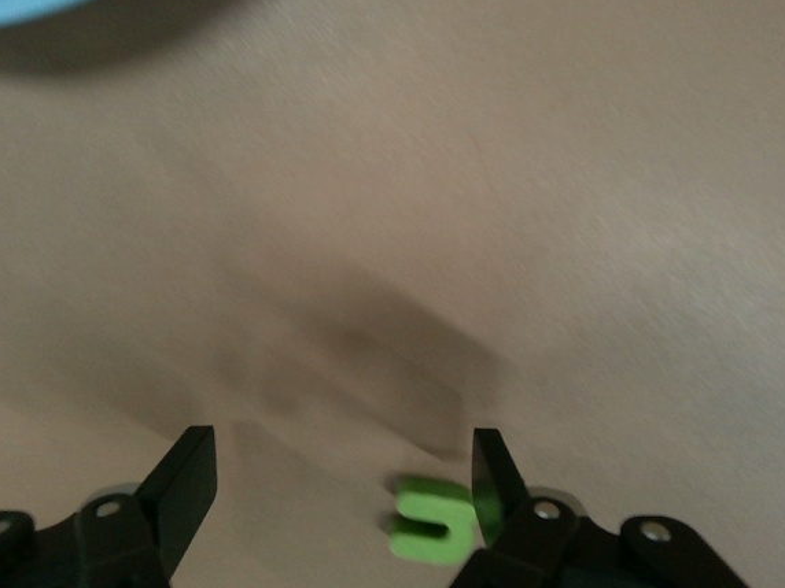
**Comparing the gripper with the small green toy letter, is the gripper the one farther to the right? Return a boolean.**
False

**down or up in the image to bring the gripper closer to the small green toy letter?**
down

